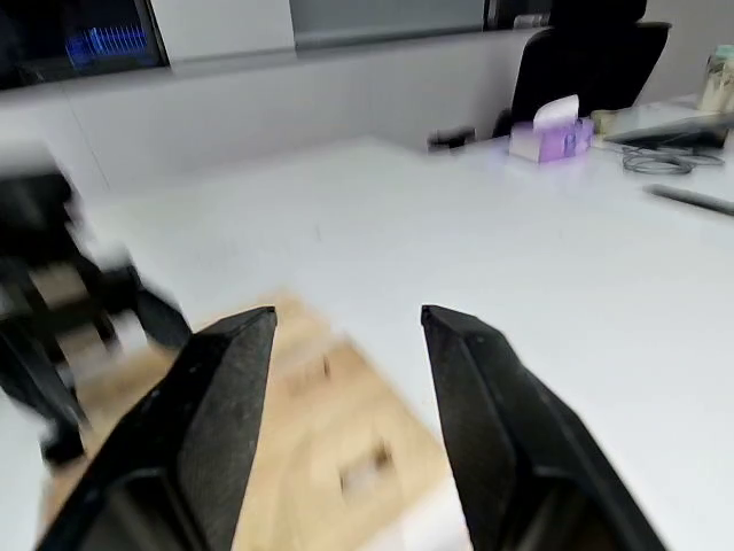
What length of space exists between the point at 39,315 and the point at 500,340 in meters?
0.224

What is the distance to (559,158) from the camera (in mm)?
691

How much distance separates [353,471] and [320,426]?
4.0cm

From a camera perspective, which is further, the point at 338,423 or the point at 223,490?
the point at 338,423

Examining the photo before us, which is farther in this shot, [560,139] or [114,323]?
[560,139]

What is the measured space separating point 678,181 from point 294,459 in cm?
72.6

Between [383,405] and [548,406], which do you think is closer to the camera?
[548,406]

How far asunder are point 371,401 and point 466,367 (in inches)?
7.64

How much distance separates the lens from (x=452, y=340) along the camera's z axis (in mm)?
75

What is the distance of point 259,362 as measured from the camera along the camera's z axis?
89 mm

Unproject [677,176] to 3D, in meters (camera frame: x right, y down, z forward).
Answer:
(0.538, -0.202, 0.589)

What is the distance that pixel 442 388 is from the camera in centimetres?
8.3

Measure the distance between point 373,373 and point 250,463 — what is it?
0.194 m

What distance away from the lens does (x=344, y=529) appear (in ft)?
0.612

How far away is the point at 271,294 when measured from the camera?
41.8 centimetres

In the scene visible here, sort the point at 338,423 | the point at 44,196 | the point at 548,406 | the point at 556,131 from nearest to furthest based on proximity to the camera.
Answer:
the point at 548,406, the point at 44,196, the point at 338,423, the point at 556,131

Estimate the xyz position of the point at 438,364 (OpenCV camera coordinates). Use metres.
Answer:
(0.019, 0.017, 0.085)

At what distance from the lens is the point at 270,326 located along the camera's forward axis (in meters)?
0.099

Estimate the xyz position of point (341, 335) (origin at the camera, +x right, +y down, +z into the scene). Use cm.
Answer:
(-1.8, 3.7, 31.4)

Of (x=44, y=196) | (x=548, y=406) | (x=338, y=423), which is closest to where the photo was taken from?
(x=548, y=406)

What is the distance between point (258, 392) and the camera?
89 millimetres

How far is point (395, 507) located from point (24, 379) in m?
0.203

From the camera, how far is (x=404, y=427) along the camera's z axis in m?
0.231
